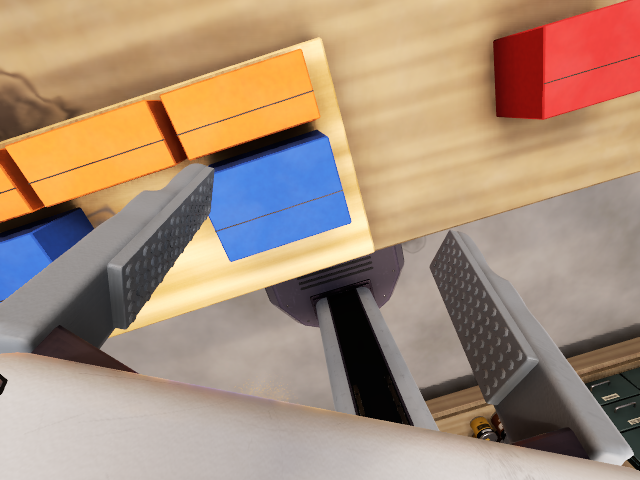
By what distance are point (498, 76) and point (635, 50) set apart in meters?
0.10

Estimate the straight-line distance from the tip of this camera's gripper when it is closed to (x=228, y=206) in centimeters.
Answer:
13.8

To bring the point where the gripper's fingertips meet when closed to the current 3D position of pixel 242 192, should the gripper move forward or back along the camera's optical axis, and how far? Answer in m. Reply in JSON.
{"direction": "forward", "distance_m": 0.110}

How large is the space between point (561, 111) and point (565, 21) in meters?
0.07

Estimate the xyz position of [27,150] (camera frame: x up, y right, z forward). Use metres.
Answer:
(0.066, -0.217, 0.241)

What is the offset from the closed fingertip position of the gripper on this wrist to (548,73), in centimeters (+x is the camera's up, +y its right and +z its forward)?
(13.4, 19.1, 13.2)

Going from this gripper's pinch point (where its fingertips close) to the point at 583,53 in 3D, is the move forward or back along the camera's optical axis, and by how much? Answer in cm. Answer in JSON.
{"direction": "forward", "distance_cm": 12.9}

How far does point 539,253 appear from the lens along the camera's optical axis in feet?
5.02

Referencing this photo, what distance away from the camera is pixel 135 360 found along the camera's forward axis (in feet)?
4.90

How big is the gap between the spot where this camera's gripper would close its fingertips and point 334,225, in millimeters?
131

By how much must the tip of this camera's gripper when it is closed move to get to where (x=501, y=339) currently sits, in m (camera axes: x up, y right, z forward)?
(-0.038, 0.050, -0.048)

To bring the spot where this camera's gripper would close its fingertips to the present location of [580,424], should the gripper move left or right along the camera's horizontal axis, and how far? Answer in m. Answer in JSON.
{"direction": "right", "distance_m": 0.054}

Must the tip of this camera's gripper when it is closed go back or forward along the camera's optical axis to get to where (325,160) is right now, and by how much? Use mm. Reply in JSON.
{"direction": "forward", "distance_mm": 108}

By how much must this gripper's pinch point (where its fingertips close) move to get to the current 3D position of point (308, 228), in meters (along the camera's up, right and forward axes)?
(0.001, -0.014, 0.129)

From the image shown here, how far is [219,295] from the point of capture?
368 mm

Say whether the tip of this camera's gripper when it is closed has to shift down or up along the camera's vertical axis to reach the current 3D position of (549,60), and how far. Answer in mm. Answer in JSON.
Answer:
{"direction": "up", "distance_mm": 143}

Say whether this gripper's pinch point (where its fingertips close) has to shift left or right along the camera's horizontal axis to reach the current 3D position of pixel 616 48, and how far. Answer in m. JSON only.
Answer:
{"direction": "right", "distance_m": 0.248}

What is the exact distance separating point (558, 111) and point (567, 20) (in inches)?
2.75

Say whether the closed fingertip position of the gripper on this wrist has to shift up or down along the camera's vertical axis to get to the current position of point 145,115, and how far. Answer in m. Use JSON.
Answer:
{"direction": "up", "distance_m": 0.084}

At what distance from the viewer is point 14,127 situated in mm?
307
